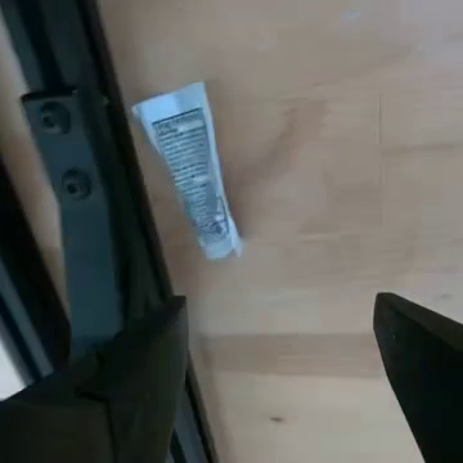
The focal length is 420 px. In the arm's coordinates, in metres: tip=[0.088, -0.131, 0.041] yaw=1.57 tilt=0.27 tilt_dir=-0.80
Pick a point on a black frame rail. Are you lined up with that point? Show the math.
Black frame rail: at (82, 193)
Where the gripper would land: (293, 226)
Gap right in the image ≈ -0.061 m
Gap up in the image ≈ 0.020 m
Image right, in the arm's axes = (cos(yaw), sin(yaw)) = (cos(1.57), sin(1.57)) = (0.001, 1.000)
Image up, in the arm's axes = (-sin(yaw), cos(yaw)) = (-1.000, 0.001)
Move = gap right × image right + gap up × image up = -0.061 × (0.001, 1.000) + 0.020 × (-1.000, 0.001) = (-0.020, -0.061) m
New position = tip + move = (0.088, -0.131) + (-0.020, -0.061) = (0.068, -0.192) m
Length of the move = √((-0.020)² + (-0.061)²) = 0.064 m
Lined up (within 0.02 m)? 0.064 ≥ 0.02, so no
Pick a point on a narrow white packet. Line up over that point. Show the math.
Narrow white packet: at (192, 167)
Where the gripper would land: (293, 226)
Gap right in the image ≈ -0.035 m
Gap up in the image ≈ 0.021 m
Image right, in the arm's axes = (cos(yaw), sin(yaw)) = (cos(1.57), sin(1.57)) = (0.001, 1.000)
Image up, in the arm's axes = (-sin(yaw), cos(yaw)) = (-1.000, 0.001)
Move = gap right × image right + gap up × image up = -0.035 × (0.001, 1.000) + 0.021 × (-1.000, 0.001) = (-0.021, -0.035) m
New position = tip + move = (0.088, -0.131) + (-0.021, -0.035) = (0.067, -0.166) m
Length of the move = √((-0.021)² + (-0.035)²) = 0.041 m
Already lined up (within 0.02 m)? 0.041 ≥ 0.02, so no
